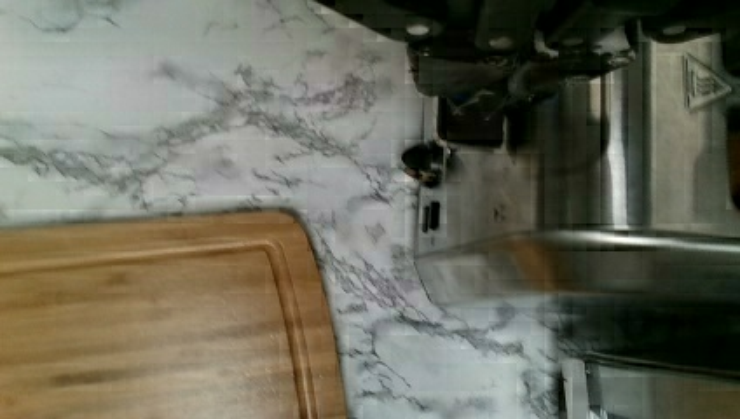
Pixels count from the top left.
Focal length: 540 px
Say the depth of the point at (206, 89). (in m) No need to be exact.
0.34
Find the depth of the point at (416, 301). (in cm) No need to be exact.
35
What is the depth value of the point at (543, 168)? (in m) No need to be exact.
0.20
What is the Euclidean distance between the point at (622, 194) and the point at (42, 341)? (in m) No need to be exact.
0.29
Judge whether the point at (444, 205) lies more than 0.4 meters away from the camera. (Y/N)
N
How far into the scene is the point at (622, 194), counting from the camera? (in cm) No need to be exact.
18
